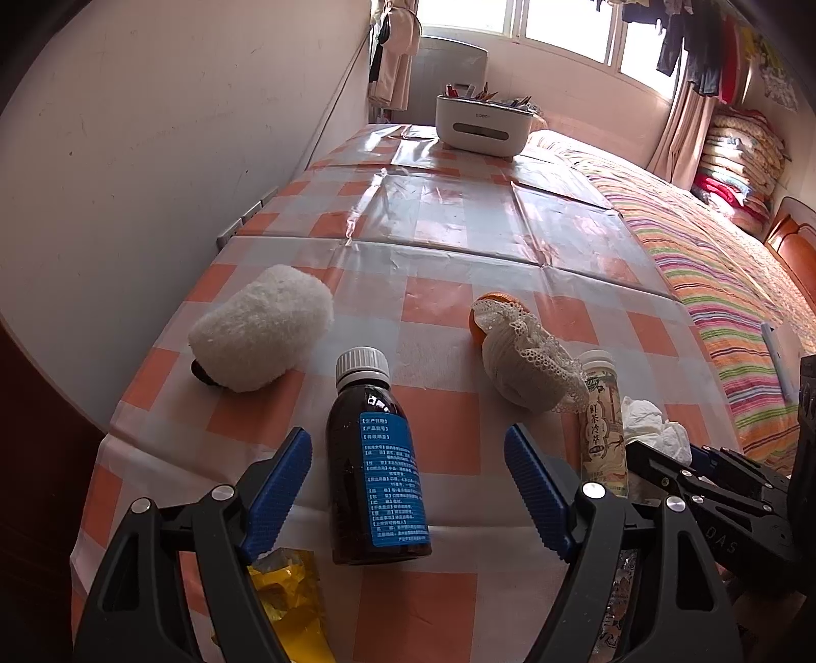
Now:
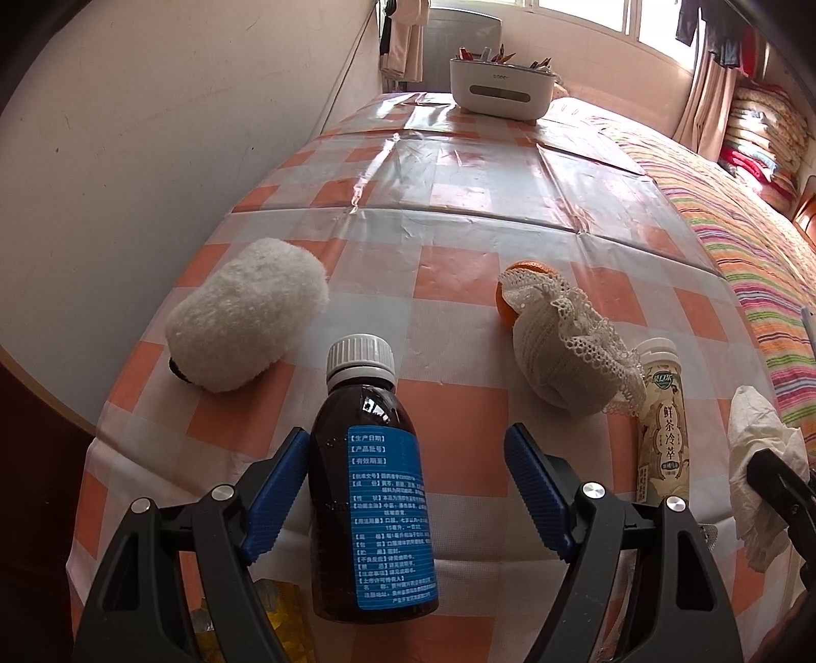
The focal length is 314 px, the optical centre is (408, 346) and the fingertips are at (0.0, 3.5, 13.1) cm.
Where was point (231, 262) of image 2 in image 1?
[253, 283]
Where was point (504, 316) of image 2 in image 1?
[475, 336]
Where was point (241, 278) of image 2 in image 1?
[266, 298]
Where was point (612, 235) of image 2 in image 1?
[573, 268]
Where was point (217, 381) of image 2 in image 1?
[243, 382]
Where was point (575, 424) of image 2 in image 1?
[534, 419]
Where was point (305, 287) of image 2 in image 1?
[318, 308]
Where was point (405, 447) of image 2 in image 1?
[402, 430]
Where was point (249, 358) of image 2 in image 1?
[271, 364]
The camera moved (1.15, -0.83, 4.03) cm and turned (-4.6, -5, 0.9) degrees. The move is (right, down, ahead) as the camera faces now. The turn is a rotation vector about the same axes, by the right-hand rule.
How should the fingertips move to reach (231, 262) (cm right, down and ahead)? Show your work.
In image 1: (253, 283)
Lens distortion: too large to triangulate
Depth ≈ 14.9 cm
Right of the camera ≈ -9.7 cm
Down from the camera ≈ -4.7 cm
From the fingertips = (right, down, depth) - fingertips = (-9.7, -4.7, 14.9) - (0.0, 3.5, 13.1) = (-9.7, -8.2, 1.8) cm
Would closing now pinch that exact spot? no
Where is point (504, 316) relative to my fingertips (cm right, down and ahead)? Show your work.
In image 1: (475, 336)
Lens distortion: small
Corrected for the turn = (475, 336) rotated by (4.6, 5, -0.9) degrees = (504, 309)
Parallax in y = 309 - 316 = -7 px, too small to triangulate
Depth ≈ 17.1 cm
Right of the camera ≈ 5.4 cm
Down from the camera ≈ -1.7 cm
From the fingertips = (right, down, depth) - fingertips = (5.4, -1.7, 17.1) - (0.0, 3.5, 13.1) = (5.4, -5.2, 4.0) cm
Would closing now pinch that exact spot? no
